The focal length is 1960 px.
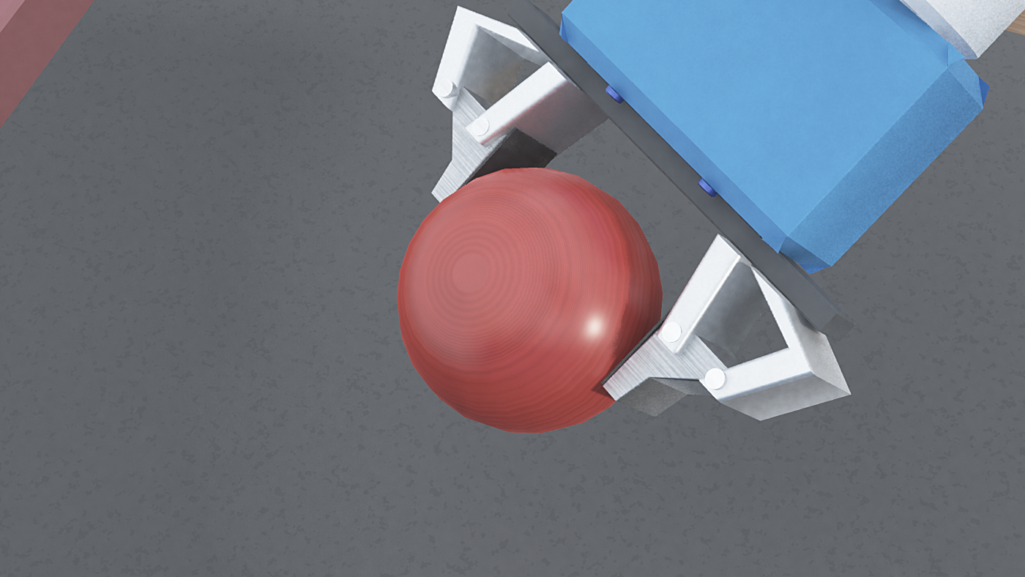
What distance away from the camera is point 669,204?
1.983 ft

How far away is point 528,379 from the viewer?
432mm

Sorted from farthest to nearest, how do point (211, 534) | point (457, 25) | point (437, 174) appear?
point (437, 174)
point (211, 534)
point (457, 25)

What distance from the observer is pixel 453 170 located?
46.8cm

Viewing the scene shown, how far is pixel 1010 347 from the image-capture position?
0.572 m

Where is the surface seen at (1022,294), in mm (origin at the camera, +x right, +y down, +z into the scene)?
(151, 2, 583)

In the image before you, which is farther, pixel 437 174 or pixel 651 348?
pixel 437 174

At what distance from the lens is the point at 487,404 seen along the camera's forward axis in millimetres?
440

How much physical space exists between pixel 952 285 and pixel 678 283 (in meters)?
0.082

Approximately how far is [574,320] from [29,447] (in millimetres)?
197

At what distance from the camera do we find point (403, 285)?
1.472 feet

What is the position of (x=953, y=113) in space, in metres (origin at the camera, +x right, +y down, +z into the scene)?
(0.096, -0.038, 0.428)

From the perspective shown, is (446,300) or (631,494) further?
(631,494)

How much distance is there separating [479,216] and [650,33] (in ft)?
0.190

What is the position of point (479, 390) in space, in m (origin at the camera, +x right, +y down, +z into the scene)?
(-0.007, 0.023, 0.437)

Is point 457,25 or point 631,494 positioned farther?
point 631,494

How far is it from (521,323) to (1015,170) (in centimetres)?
24.5

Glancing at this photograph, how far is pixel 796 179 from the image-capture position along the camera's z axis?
42.2 cm

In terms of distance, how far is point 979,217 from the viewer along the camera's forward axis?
0.601m

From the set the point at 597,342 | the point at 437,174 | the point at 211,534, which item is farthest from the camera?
the point at 437,174

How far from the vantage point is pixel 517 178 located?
1.457 feet

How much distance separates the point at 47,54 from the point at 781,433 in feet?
2.736
